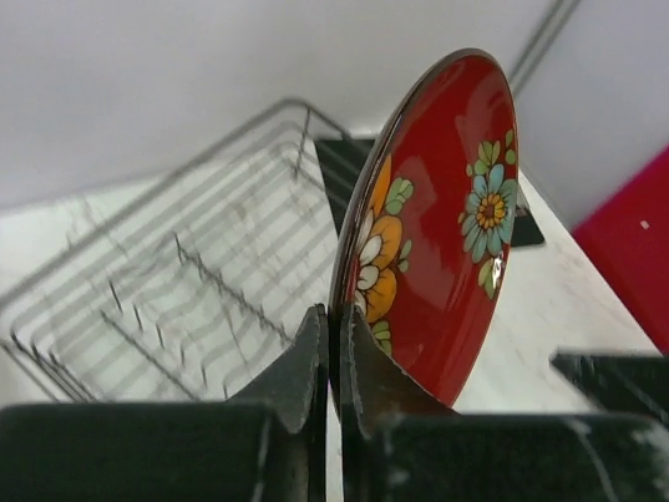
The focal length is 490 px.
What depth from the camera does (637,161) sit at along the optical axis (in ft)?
2.183

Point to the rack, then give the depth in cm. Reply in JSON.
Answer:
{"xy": [186, 279], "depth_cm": 56.6}

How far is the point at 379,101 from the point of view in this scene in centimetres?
71.6

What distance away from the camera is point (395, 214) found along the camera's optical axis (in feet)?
0.558

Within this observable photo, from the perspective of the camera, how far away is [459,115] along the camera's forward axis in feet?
0.585

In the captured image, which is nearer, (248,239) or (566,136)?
(248,239)

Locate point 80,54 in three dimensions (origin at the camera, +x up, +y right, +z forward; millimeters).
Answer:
(183, -236, 455)

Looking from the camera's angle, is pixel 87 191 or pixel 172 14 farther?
pixel 87 191

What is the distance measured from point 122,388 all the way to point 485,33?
65.0 centimetres

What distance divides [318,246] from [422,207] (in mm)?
448

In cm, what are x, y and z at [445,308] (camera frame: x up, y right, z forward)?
(-2.5, 4.8, 21.2)

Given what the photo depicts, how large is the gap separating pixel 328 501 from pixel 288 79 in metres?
0.576

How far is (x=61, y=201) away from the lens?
58.5 cm

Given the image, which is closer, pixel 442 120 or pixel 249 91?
pixel 442 120

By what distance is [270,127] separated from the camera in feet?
2.168

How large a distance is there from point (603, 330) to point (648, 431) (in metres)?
0.712

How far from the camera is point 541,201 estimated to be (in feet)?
2.454

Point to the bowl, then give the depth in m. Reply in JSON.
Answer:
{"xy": [435, 231], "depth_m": 0.192}

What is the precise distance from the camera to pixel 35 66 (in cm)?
44.6
